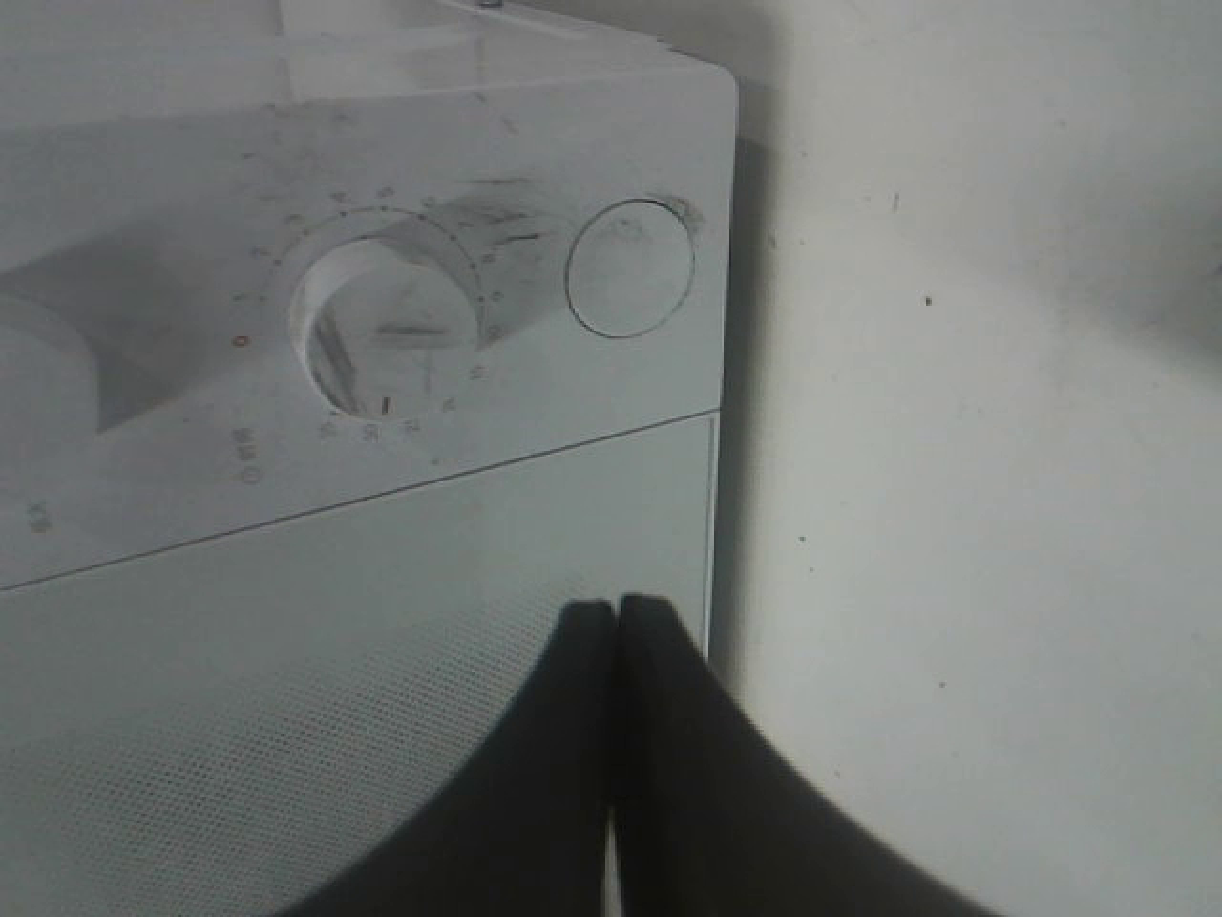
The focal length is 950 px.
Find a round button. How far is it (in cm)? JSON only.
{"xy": [631, 268], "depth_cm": 23.6}
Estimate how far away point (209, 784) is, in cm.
24.7
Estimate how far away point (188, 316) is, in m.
0.195
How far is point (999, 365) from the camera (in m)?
0.196
